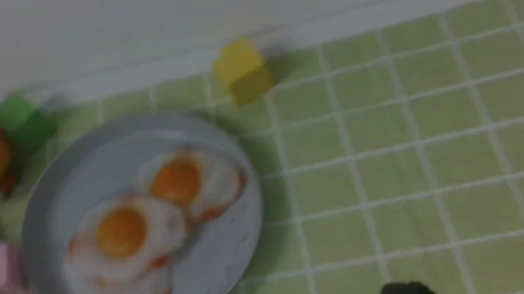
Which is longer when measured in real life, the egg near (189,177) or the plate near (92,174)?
the plate

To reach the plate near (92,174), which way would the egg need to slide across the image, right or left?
left

